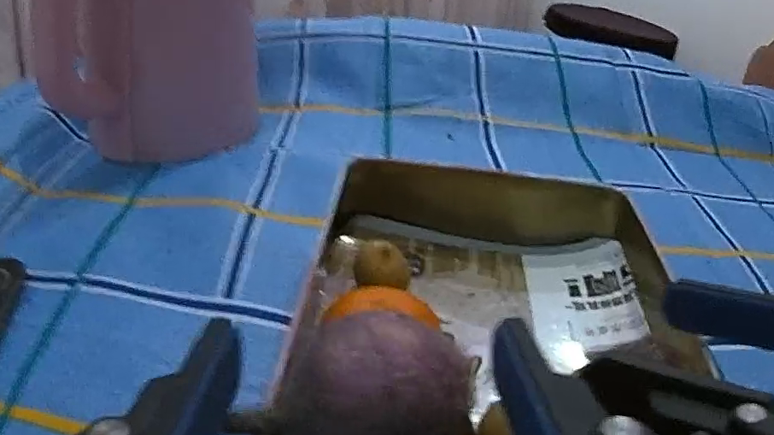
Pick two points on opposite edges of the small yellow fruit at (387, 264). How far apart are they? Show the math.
True size: about 2.4 cm
Edge pixels: (354, 261), (408, 266)
Size in the image = sqrt((408 - 354)^2 + (266 - 261)^2) = 54 px
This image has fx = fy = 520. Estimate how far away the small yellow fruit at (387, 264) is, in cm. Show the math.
Distance from the camera = focal length * true size / size in the image = 520 * 2.4 / 54 = 23.1 cm
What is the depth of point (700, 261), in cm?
27.3
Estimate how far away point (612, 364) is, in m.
0.116
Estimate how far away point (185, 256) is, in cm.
25.1
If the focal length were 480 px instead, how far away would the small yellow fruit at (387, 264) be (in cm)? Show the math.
Distance from the camera = focal length * true size / size in the image = 480 * 2.4 / 54 = 21.3 cm
